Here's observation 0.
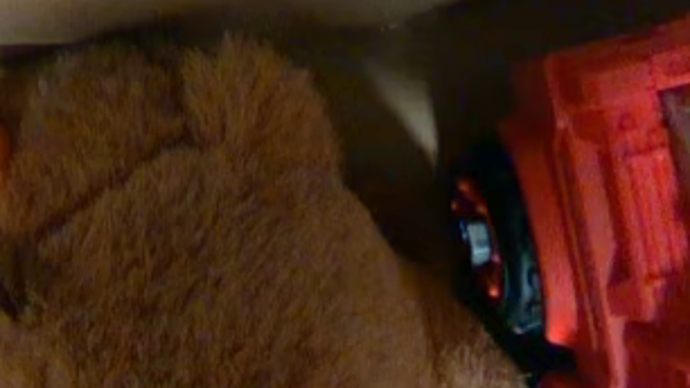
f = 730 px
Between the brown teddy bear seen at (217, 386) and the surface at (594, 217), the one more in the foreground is the brown teddy bear seen at (217, 386).
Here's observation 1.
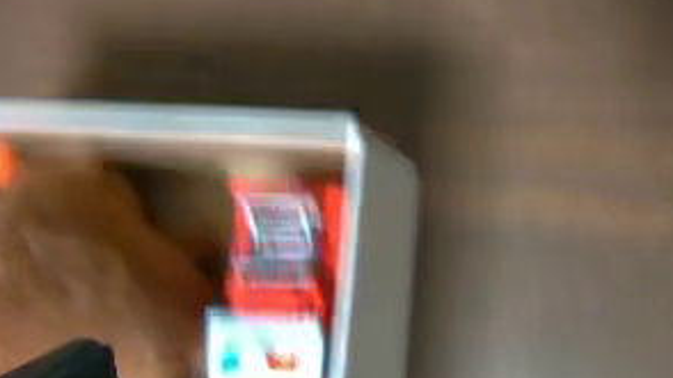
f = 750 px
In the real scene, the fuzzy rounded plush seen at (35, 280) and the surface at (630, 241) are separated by 22.1 centimeters, point to point.
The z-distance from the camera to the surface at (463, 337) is 30.9 centimeters.
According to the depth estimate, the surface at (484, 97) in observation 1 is 31.7 centimeters from the camera.
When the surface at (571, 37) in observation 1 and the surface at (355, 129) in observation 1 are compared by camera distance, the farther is the surface at (571, 37) in observation 1.
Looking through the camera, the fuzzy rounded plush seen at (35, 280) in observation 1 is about 27.2 centimeters away.
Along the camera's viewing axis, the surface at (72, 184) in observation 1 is 30.2 centimeters out.
